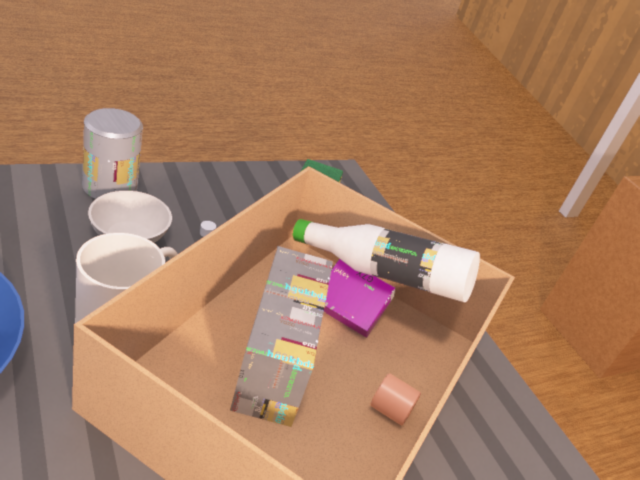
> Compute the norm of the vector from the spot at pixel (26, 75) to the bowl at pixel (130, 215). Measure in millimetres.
2462 millimeters
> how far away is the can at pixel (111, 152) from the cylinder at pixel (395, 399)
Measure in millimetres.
475 millimeters
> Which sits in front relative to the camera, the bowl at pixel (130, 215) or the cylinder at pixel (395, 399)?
the cylinder
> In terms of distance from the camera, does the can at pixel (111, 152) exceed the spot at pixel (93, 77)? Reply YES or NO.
NO
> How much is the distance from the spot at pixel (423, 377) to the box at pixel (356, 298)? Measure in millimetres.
124 millimeters
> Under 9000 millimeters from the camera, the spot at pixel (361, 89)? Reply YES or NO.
YES
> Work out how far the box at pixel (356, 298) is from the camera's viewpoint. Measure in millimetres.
792 millimeters
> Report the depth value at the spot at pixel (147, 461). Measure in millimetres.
595 millimeters
